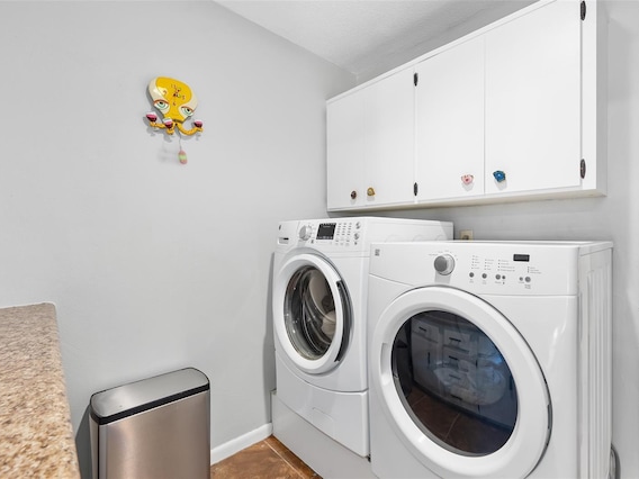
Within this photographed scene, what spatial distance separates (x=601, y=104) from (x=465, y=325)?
1070 mm

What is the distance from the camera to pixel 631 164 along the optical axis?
4.37 ft

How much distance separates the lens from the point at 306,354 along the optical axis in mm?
1694

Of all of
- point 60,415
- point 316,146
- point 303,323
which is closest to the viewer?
point 60,415

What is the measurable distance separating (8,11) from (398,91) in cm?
171

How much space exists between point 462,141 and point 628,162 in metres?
0.68

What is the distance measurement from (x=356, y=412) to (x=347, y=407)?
0.17ft

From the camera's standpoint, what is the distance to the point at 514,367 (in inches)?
36.2

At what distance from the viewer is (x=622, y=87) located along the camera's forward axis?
1353 mm

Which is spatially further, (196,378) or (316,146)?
(316,146)

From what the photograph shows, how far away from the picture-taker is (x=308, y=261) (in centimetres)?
158

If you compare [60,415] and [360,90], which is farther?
[360,90]

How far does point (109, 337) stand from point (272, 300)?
29.8 inches

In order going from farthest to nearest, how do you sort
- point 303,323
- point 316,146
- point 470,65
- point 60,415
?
point 316,146
point 303,323
point 470,65
point 60,415

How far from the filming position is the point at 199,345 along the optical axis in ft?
5.72

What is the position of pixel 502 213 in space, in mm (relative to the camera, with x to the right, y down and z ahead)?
(1004, -145, 1731)

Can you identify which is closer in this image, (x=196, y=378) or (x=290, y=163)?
(x=196, y=378)

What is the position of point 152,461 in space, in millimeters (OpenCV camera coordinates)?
(-686, 915, 1357)

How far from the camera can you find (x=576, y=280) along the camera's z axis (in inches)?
33.6

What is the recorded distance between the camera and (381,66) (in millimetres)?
2333

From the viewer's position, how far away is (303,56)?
2172 mm

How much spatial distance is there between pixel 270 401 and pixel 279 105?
1.86 meters

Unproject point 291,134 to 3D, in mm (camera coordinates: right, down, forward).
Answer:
(-178, -688, 2118)
